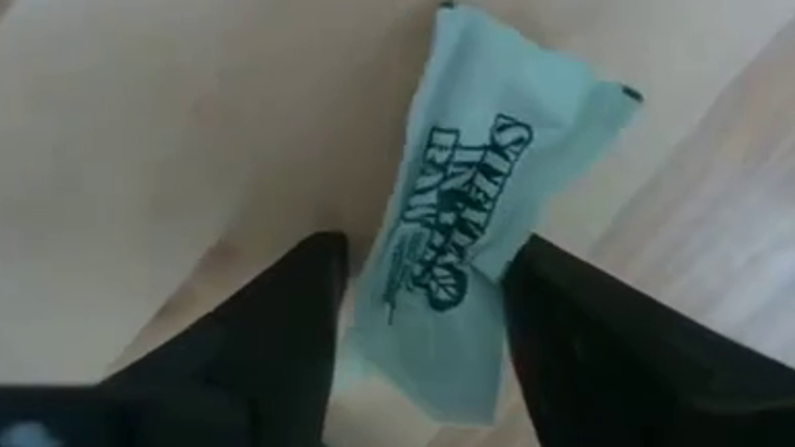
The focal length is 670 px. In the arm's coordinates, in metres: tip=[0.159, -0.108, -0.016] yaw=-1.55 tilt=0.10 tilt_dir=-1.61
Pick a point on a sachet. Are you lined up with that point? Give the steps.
Sachet: pixel (415, 365)
Where the gripper would land: (421, 261)
Gap right in the image ≈ -0.003 m
Gap up in the image ≈ -0.008 m
Image right, in the arm's axes = (cos(yaw), sin(yaw)) = (cos(-1.55), sin(-1.55)) = (0.021, -1.000)
Image up, in the arm's axes = (-sin(yaw), cos(yaw)) = (1.000, 0.021)
Move = gap right * image right + gap up * image up = -0.003 * (0.021, -1.000) + (-0.008) * (1.000, 0.021) = (-0.008, 0.003) m
New position = tip + move = (0.159, -0.108) + (-0.008, 0.003) = (0.151, -0.105) m
Length of the move = sqrt((-0.008)^2 + 0.003^2) = 0.009 m
Lined up (within 0.02 m)? 0.009 < 0.02, so yes
